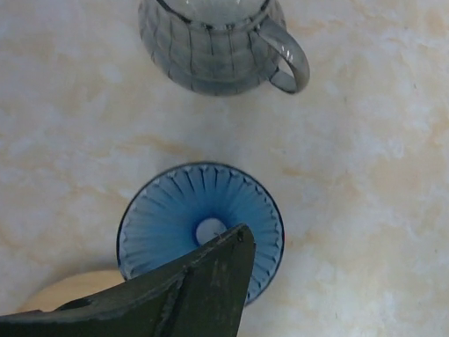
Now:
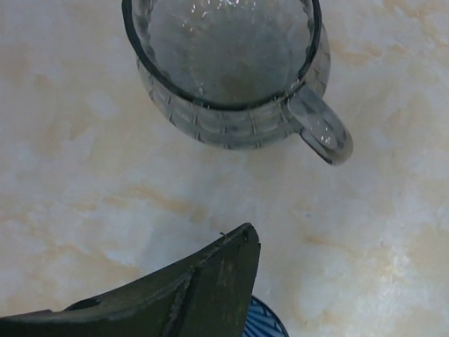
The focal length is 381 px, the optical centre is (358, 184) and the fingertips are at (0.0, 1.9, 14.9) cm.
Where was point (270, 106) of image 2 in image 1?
[245, 38]
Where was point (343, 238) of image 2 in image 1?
[315, 169]
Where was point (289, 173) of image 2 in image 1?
[264, 119]
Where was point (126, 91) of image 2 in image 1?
[131, 63]
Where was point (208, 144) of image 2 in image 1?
[199, 94]
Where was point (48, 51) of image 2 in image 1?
[68, 36]
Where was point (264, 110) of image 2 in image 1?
[240, 43]
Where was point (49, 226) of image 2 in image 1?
[72, 171]
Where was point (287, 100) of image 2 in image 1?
[257, 28]
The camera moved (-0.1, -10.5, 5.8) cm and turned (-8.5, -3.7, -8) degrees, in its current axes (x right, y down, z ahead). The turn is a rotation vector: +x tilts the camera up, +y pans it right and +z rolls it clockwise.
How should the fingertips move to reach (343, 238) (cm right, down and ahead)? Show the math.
Match in image 1: (315, 169)
Lens distortion: small
With the camera's turn undone = (315, 169) rotated by (8.5, 3.7, 8) degrees = (346, 108)
Shift in y = 108 - 238 = -130 px
Pixels from centre = 108 - 184 = -76 px
Depth = (focal length * move down - pixels from centre * move ahead) / shift = (381 * (-10.5) - (-76) * 5.8) / (-130) = (-4000.5 - (-440.8)) / (-130) = -3559.7 / (-130) = 27.4 cm
Right of the camera = (x - centre x) * depth / focal length = (343 - 358) * 27.4 / 381 = -1.1 cm
Down from the camera = (y - centre y) * depth / focal length = (238 - 184) * 27.4 / 381 = 3.9 cm
From the fingertips = (right, down, depth) - fingertips = (-1.1, 3.9, 27.4) - (0.0, 1.9, 14.9) = (-1.1, 2.0, 12.5) cm
Would closing now pinch that exact spot? no
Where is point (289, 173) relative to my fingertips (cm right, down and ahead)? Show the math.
Match in image 1: (264, 119)
Lens distortion: small
With the camera's turn undone = (264, 119) rotated by (8.5, 3.7, 8) degrees = (301, 49)
Shift in y = 49 - 173 = -124 px
Pixels from centre = 49 - 184 = -135 px
Depth = (focal length * move down - pixels from centre * move ahead) / shift = (381 * (-10.5) - (-135) * 5.8) / (-124) = (-4000.5 - (-783)) / (-124) = -3217.5 / (-124) = 25.9 cm
Right of the camera = (x - centre x) * depth / focal length = (289 - 358) * 25.9 / 381 = -4.7 cm
Down from the camera = (y - centre y) * depth / focal length = (173 - 184) * 25.9 / 381 = -0.7 cm
From the fingertips = (right, down, depth) - fingertips = (-4.7, -0.7, 25.9) - (0.0, 1.9, 14.9) = (-4.7, -2.6, 11.0) cm
Would closing now pinch that exact spot? no
